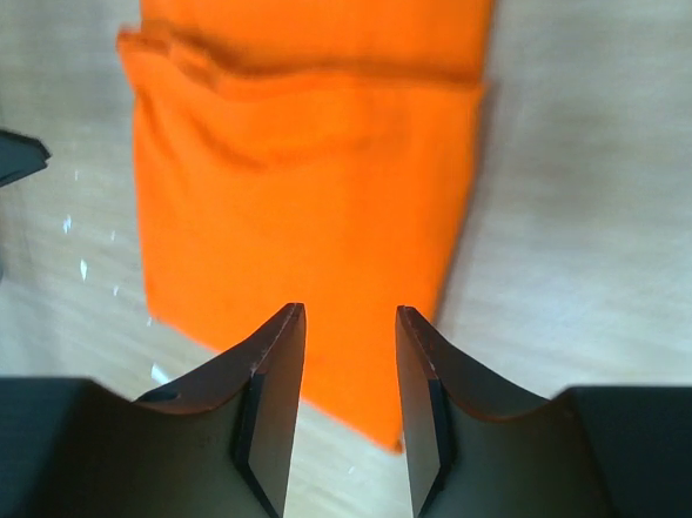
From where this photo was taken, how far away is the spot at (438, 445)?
0.070 metres
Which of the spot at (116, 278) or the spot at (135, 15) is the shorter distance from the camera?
the spot at (135, 15)
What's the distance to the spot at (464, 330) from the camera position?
0.232 metres
